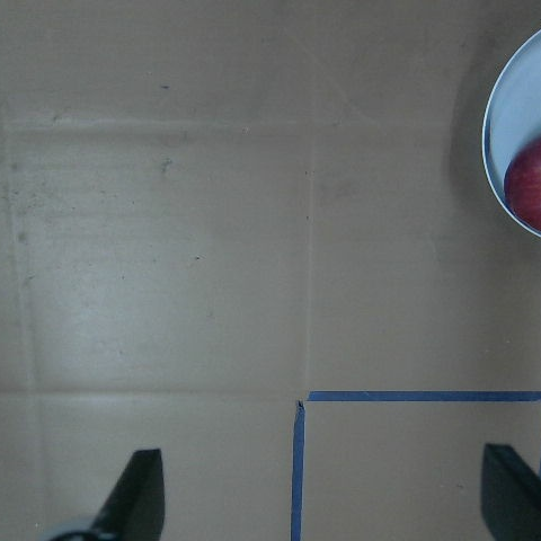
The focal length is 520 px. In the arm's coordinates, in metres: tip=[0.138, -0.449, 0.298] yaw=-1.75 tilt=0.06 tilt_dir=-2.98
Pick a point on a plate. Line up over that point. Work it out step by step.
Plate: at (522, 107)
Going straight down, the gripper lands at: (290, 284)
Error right in the picture: about 0.191 m
Error up in the picture: about 0.143 m
Picture right, in the arm's axes = (cos(yaw), sin(yaw)) = (cos(-1.75), sin(-1.75)) = (-0.178, -0.984)
Picture up, in the arm's axes = (-sin(yaw), cos(yaw)) = (0.984, -0.178)
Move = error right * picture right + error up * picture up = 0.191 * (-0.178, -0.984) + 0.143 * (0.984, -0.178) = (0.107, -0.213) m
Goal = tip + move = (0.138, -0.449) + (0.107, -0.213) = (0.245, -0.662) m
Distance to move = sqrt(0.107^2 + (-0.213)^2) = 0.238 m
Lined up to begin with (within 0.02 m)? 0.238 >= 0.02, so no
